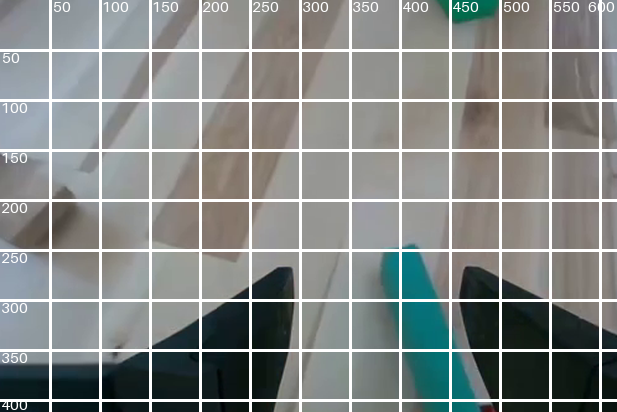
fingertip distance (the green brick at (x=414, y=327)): 4 cm
